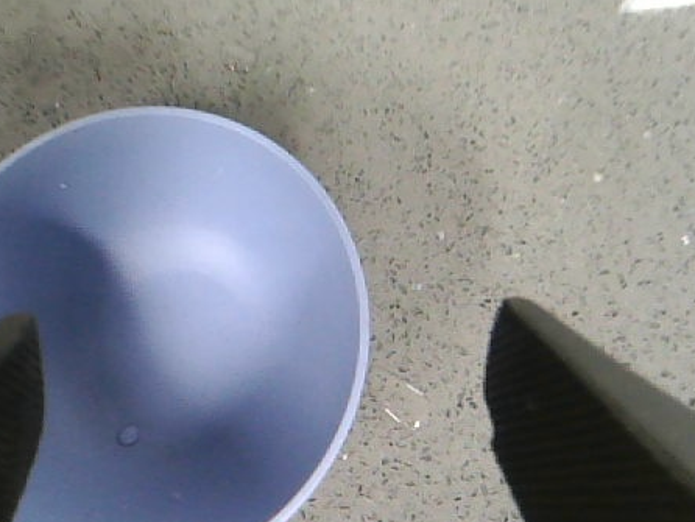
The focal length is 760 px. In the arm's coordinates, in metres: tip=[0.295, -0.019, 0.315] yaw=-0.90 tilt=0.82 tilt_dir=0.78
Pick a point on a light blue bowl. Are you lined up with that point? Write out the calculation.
Light blue bowl: at (178, 256)
Going straight down, the gripper lands at: (321, 440)
Gap right in the image ≈ -0.057 m
Gap up in the image ≈ 0.077 m
Image right, in the arm's axes = (cos(yaw), sin(yaw)) = (cos(-0.90), sin(-0.90)) = (0.622, -0.783)
Image up, in the arm's axes = (-sin(yaw), cos(yaw)) = (0.783, 0.622)
Move = gap right × image right + gap up × image up = -0.057 × (0.622, -0.783) + 0.077 × (0.783, 0.622) = (0.025, 0.093) m
New position = tip + move = (0.295, -0.019) + (0.025, 0.093) = (0.320, 0.074) m
Distance to move = √(0.025² + 0.093²) = 0.096 m
Lined up (within 0.02 m)? 0.096 ≥ 0.02, so no
